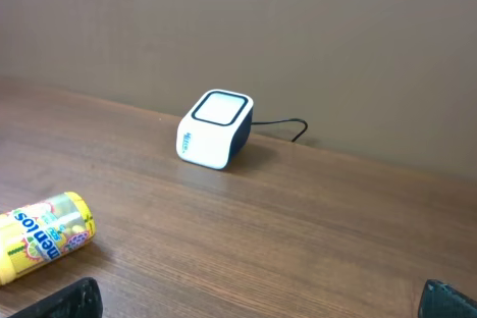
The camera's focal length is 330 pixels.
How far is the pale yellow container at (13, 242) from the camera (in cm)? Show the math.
Actual span ≈ 5.4 cm
Opposite edges: (17, 209), (43, 264)
Span in the image = √((43 − 17)² + (264 − 209)²) = 61 px
Depth = focal length × actual span / span in the image = 330 × 5.4 / 61 = 29.2 cm
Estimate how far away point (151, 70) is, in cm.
67.5
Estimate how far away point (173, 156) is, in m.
0.534
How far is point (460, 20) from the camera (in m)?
0.476
